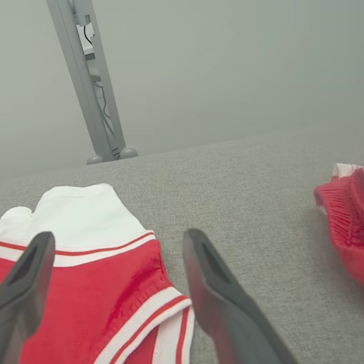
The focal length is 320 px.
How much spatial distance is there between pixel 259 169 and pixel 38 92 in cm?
47.2

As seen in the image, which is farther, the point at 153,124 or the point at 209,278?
the point at 153,124

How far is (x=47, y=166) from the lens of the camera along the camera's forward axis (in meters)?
0.676

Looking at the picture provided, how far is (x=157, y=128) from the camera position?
66.5cm

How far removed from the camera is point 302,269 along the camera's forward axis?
22.1 cm

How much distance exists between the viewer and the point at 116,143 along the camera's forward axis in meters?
0.676

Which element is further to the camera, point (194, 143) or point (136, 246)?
point (194, 143)

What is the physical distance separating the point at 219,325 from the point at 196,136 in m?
0.615

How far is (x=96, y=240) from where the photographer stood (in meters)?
0.241

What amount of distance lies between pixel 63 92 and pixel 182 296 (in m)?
0.533

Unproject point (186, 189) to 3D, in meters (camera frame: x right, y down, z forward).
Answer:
(0.003, 0.007, 0.311)

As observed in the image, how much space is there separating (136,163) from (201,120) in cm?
31.6

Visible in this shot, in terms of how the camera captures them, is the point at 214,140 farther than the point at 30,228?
Yes

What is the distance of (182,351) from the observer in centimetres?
17.2

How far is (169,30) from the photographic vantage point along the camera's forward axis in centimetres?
57.9

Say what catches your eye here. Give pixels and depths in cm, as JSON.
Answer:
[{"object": "collar", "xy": [146, 341], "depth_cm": 17.7}]

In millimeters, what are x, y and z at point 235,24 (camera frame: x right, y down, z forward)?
(85, -264, 586)

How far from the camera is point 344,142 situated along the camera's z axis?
0.353 meters
